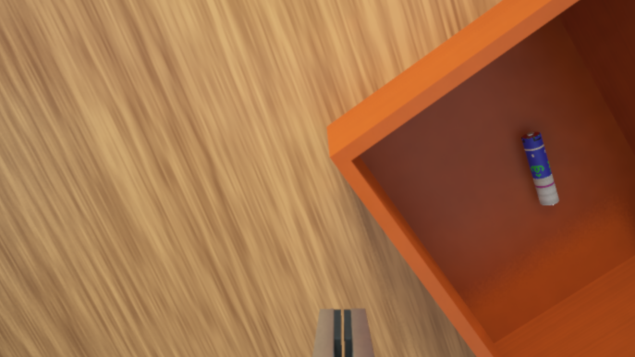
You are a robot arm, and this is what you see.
please estimate depth for the surface at (196, 257)
[centimetres] Roughly is fine. Just the number.
25
Which lies nearer to the arm's fingertips, the battery or the bin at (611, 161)?
battery
With 21 cm more along my pointing direction, would I still be short of the surface at (504, 272)? Return a boolean.
False
Which side would I find the surface at (504, 272) on relative to my fingers, left or right?
right
What's the approach-axis offset to the surface at (64, 257) from the fingertips? [centimetres] Roughly is fine. Just the number.
10
Which direction and how far sideways to align the fingertips with the surface at (196, 257)? [centimetres] Roughly is fine. Just the number. Positive means right.
-9
